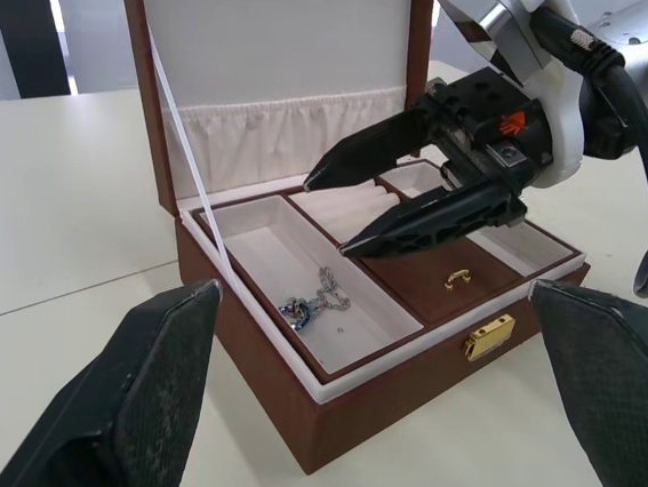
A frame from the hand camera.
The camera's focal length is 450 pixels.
* **depth to the surface at column 6, row 296 (cm):** 31.3
* **the jewelry box located at column 348, row 406 vs the tray located at column 429, row 284 closest:** jewelry box
* **lens-to-surface at column 380, row 364 distance (cm):** 20.9
* **estimated depth of the surface at column 321, row 305 (cm):** 26.6
* **the surface at column 477, row 456 depth value (cm):** 23.8
